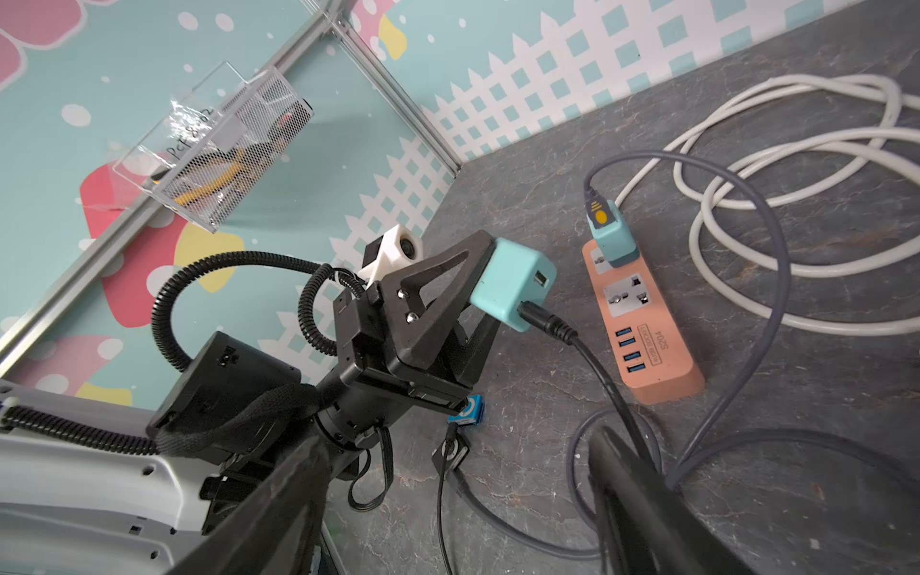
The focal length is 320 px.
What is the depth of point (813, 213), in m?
0.25
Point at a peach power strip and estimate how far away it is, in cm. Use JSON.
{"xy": [659, 372], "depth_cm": 23.5}
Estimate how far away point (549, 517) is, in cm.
26.0
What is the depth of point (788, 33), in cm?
36.1
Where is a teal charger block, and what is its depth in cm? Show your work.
Pixel: (519, 274)
Endpoints: (495, 318), (531, 249)
Size in the image = √((531 - 495)² + (318 - 249)²) = 78 px
Physical size ≈ 3.9 cm
Depth = focal length · physical size / size in the image = 320 · 3.9 / 78 = 16.0 cm
